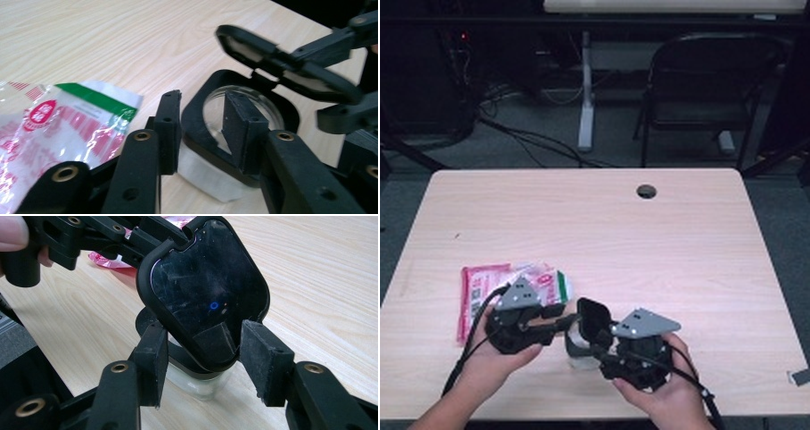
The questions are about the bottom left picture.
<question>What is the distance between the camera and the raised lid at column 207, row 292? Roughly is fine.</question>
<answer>5 inches.</answer>
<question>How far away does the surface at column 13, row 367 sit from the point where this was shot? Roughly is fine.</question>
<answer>12 inches.</answer>
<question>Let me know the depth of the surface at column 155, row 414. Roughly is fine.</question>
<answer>7 inches.</answer>
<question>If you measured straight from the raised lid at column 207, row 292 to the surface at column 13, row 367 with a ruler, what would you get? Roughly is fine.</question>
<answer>14 inches.</answer>
